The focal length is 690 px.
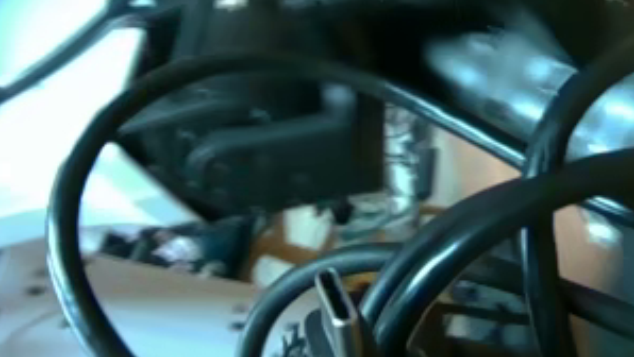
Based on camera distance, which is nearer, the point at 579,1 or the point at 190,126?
the point at 579,1

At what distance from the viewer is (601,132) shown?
15.1cm

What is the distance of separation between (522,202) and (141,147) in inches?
5.92

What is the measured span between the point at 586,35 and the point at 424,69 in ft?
0.15

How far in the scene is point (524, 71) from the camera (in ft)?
0.54

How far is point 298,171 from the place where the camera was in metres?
0.21

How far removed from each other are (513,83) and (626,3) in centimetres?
3.5

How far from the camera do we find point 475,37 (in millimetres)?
175

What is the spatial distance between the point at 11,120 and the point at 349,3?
13.3 centimetres

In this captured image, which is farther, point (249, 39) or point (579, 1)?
point (249, 39)

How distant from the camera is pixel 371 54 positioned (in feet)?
0.64

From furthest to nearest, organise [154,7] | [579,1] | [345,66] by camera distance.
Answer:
[154,7], [345,66], [579,1]

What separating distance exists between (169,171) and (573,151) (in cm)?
12.6

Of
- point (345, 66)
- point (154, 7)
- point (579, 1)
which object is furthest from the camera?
point (154, 7)

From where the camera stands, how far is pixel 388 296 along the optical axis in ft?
0.30

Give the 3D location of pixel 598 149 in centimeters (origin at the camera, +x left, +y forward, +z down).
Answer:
(-6.4, 15.2, -0.7)

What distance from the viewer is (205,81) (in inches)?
7.96

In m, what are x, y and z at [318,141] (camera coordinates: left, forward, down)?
(-0.001, 0.198, -0.011)

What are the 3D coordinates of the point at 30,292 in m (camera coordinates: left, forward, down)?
(0.142, 0.365, 0.056)

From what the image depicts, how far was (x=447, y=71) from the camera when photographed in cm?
18.4

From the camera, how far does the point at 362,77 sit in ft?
0.62

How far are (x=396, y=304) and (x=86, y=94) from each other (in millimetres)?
170
